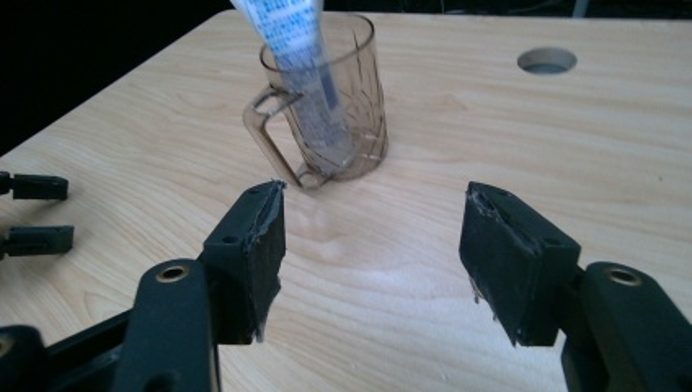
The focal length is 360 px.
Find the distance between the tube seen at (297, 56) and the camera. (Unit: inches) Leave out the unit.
8.3

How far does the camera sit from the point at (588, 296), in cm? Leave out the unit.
6.5

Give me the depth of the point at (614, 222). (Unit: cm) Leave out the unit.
21.0

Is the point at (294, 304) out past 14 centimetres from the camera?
Yes

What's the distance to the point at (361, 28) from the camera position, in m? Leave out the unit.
0.245

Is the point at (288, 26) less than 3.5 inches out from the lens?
No

